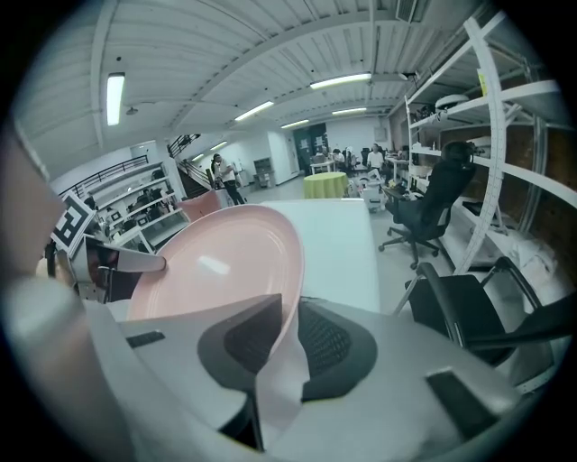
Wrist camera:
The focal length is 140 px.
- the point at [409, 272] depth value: 98.3 centimeters
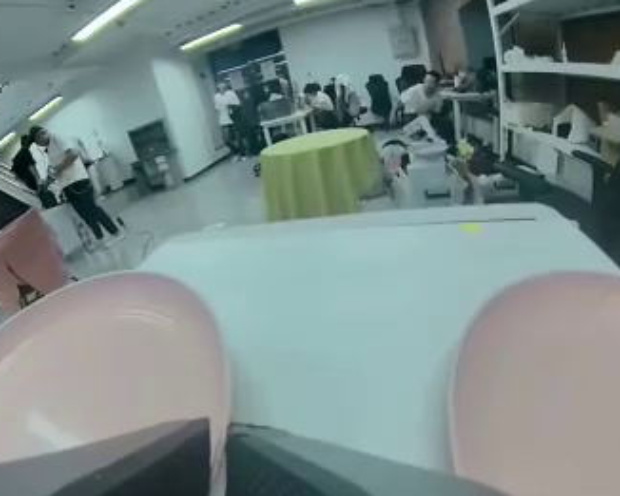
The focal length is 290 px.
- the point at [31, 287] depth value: 125.0 centimeters
